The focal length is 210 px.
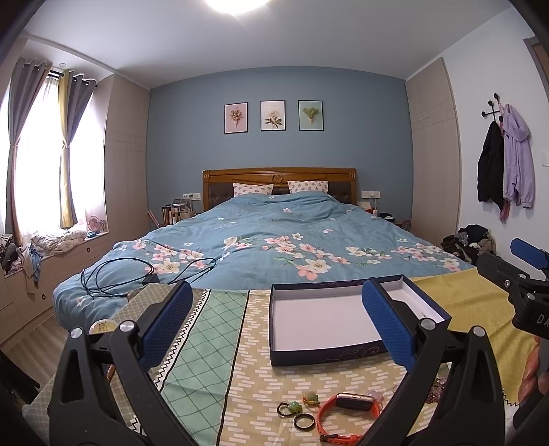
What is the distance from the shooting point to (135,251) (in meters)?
0.841

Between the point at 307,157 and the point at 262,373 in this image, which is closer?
the point at 262,373

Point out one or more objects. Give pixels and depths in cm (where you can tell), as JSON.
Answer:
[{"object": "dark plain ring", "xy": [304, 421]}, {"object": "green stone", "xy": [290, 407]}, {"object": "orange watch", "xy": [347, 408]}, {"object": "bed", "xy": [275, 239], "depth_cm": 94.2}, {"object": "patterned tablecloth", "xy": [213, 360], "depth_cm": 23.4}, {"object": "dark-blue shallow box", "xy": [323, 326], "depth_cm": 31.3}]

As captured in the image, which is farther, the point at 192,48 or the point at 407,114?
the point at 407,114

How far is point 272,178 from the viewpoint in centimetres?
234.9

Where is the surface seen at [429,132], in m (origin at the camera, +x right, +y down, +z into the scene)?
(1.775, -1.025, 1.823)

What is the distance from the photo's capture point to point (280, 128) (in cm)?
232.2

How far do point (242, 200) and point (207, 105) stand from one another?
55.08 inches

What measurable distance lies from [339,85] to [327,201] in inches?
60.77

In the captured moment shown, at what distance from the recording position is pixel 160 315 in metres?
0.073

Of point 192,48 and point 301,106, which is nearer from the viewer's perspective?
point 192,48

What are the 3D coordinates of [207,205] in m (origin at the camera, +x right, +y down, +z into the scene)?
(-0.831, -0.183, 2.416)

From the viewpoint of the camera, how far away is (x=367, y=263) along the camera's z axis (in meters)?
0.751

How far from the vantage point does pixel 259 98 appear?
7.412 ft

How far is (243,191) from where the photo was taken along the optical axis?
2.251m

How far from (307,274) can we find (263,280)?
140 mm

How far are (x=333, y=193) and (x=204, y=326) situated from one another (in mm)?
2164

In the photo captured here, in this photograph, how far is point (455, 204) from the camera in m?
1.532
